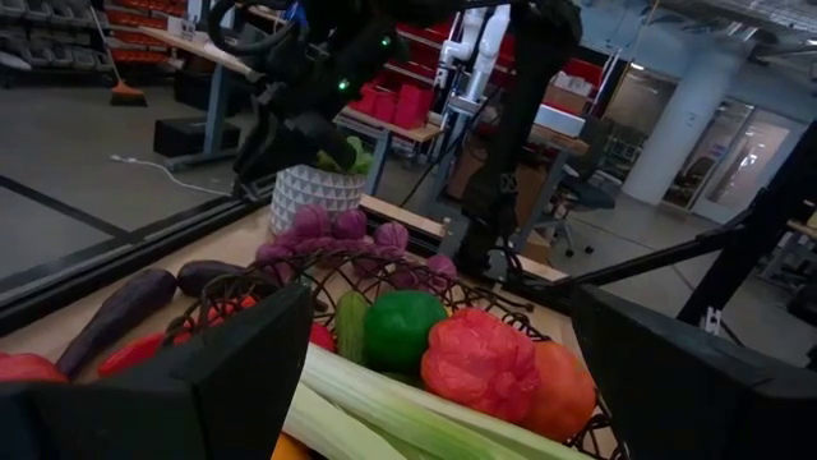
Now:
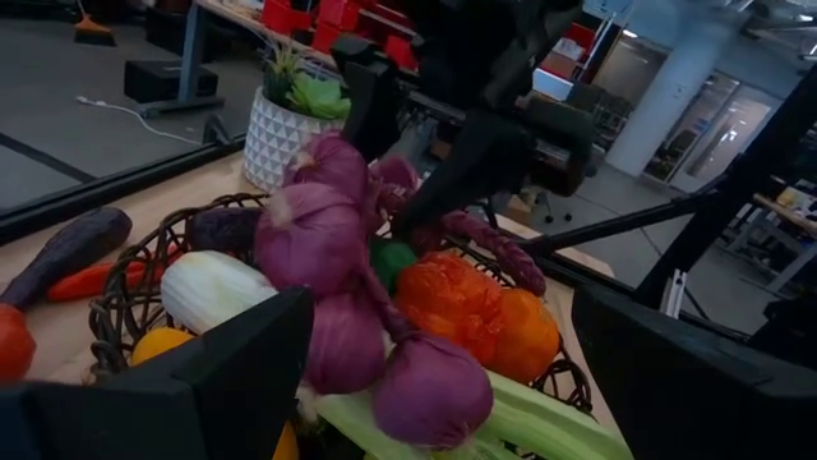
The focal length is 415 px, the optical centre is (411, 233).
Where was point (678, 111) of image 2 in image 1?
[693, 139]
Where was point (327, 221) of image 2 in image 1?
moved
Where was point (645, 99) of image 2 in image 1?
[658, 128]
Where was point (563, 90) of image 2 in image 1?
[575, 126]
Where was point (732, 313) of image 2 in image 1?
[773, 344]
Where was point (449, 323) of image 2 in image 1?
[481, 382]
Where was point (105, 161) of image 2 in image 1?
[135, 215]
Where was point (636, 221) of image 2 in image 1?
[663, 259]
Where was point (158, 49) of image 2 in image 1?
[186, 106]
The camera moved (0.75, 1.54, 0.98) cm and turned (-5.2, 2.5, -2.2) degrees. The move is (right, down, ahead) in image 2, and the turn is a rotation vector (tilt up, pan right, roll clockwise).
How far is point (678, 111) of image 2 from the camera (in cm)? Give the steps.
Match in image 1: (693, 139)
Lens distortion: small
With the camera's turn undone = (693, 139) rotated by (5.2, -2.5, 2.2) degrees = (678, 112)
Disparity in y = 112 - 111 = 1 px, too small to triangulate
Depth ≈ 498.2 cm
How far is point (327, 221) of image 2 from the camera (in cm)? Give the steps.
Match in image 1: it moved, so can't triangulate
Depth ≈ 16.8 cm
